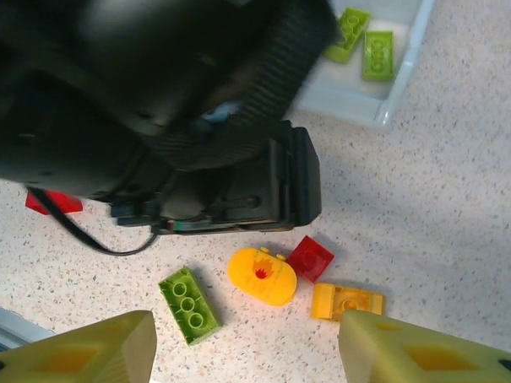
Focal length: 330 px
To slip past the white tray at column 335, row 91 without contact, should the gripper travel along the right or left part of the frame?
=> Left
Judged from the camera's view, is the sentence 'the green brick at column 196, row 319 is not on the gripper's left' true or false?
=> False
